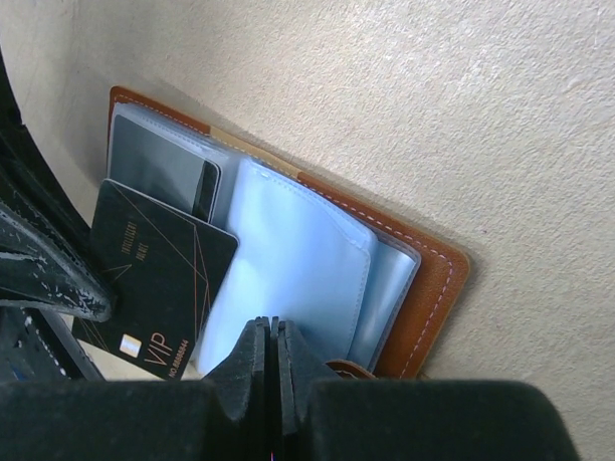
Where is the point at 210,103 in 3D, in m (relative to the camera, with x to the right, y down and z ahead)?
(-0.037, -0.048, 0.164)

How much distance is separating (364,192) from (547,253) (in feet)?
0.166

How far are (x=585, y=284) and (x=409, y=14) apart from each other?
0.261 feet

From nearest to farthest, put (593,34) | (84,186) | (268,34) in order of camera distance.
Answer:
(593,34), (268,34), (84,186)

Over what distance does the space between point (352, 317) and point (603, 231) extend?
0.067 m

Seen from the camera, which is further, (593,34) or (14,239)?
(14,239)

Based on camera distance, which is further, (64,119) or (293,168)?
(64,119)

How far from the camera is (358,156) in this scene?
13.2cm

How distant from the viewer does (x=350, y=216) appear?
13.0cm

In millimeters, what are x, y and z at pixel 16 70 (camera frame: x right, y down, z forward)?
(-178, -98, 253)

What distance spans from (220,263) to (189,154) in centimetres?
4.1

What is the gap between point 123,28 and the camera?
186mm

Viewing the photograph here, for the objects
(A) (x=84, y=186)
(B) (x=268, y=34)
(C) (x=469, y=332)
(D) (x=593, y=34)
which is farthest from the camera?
(A) (x=84, y=186)

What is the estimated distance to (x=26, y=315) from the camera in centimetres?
30.5

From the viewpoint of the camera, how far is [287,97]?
0.468ft

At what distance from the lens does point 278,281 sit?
14.8 cm

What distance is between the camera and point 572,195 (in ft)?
0.337

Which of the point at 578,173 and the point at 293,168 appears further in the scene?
the point at 293,168

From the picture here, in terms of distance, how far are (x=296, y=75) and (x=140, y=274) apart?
9.6 cm

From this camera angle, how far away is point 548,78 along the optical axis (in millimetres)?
101

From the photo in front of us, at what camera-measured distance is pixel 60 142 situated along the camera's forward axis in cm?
23.6

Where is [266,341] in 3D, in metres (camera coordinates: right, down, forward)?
(-0.011, 0.029, 0.115)

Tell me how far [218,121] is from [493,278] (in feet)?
0.355
